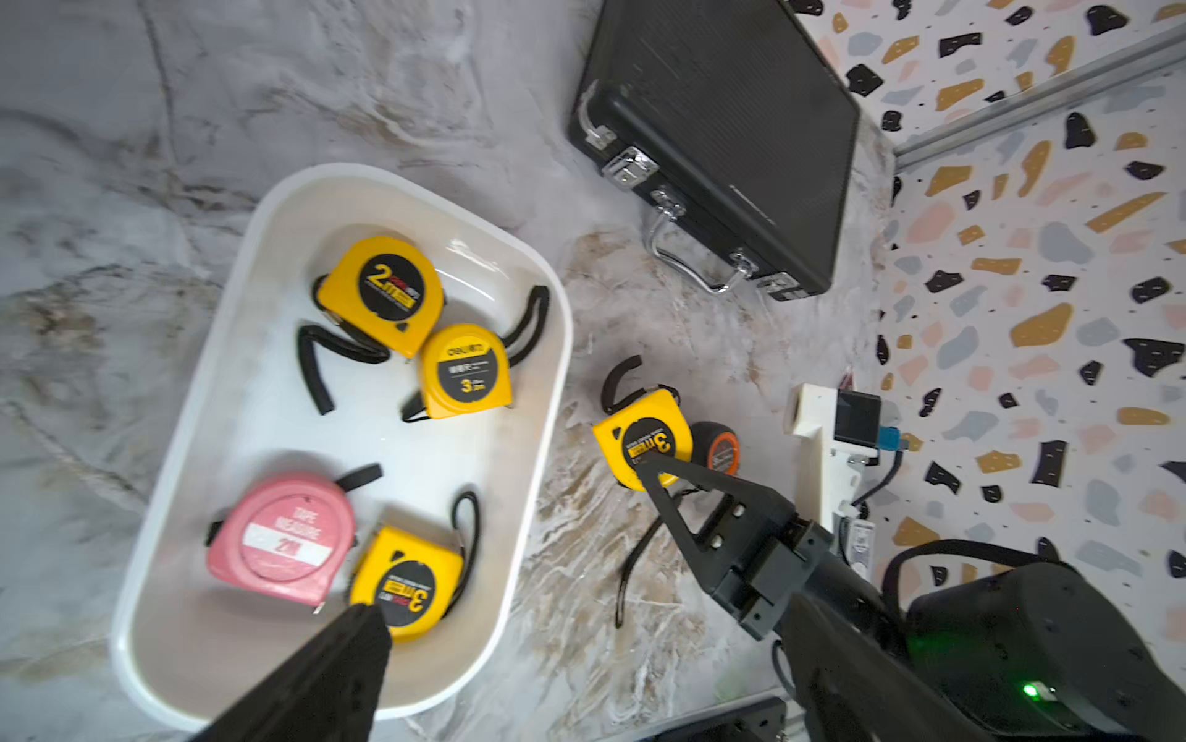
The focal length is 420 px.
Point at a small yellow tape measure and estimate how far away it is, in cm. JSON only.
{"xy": [380, 289], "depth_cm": 23.6}
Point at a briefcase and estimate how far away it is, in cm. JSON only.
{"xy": [714, 119], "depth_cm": 32.7}
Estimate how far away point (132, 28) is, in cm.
20.2
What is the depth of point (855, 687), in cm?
7.3
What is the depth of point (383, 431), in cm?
26.2
